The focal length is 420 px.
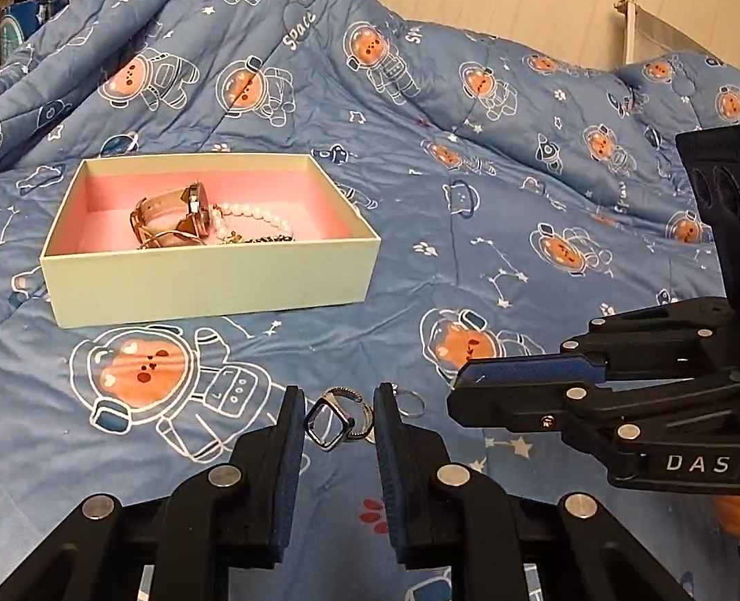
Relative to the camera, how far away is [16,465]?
0.124 meters

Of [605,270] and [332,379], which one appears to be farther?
[605,270]

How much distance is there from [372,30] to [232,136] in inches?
10.43

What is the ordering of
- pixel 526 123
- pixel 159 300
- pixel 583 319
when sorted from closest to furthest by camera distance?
pixel 159 300 → pixel 583 319 → pixel 526 123

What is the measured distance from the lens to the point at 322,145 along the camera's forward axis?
50.9 cm

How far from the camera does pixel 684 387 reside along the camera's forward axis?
0.107 m

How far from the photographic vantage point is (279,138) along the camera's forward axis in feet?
1.581

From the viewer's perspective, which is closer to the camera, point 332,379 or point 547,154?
point 332,379

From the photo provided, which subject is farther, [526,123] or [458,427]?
[526,123]

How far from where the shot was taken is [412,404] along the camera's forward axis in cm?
22.7

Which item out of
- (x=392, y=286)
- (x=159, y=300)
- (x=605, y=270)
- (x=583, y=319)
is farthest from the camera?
(x=605, y=270)

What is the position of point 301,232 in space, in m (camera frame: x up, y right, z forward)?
(0.056, -0.056, 0.341)

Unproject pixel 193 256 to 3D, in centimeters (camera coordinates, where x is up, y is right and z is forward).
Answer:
(2.3, -9.4, 21.0)

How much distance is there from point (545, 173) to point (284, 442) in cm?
66.1

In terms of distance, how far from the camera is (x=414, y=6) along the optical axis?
118.1cm

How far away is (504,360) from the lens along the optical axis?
16.6 cm

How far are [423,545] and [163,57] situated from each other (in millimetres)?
502

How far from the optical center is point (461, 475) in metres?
0.081

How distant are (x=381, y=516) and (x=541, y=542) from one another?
0.360 ft

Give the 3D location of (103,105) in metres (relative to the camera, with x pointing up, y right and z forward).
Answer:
(0.213, -0.288, 0.356)

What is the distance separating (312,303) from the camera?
0.267 metres

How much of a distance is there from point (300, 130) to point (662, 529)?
1.787ft

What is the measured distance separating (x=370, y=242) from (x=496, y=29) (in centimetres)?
136.8
